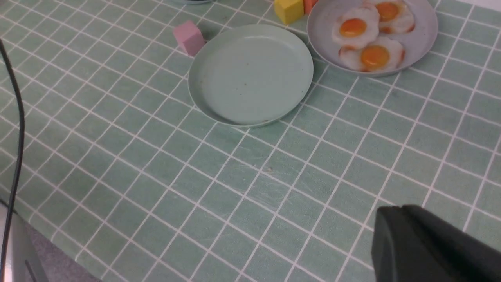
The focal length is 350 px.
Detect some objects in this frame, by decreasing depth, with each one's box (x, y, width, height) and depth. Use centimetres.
pink block: [173, 21, 32, 35], 56.5 cm
fried egg: [365, 0, 50, 34], 55.3 cm
light green plate: [188, 25, 126, 102], 54.9 cm
fried egg: [332, 5, 47, 44], 54.4 cm
fried egg: [339, 37, 66, 35], 52.1 cm

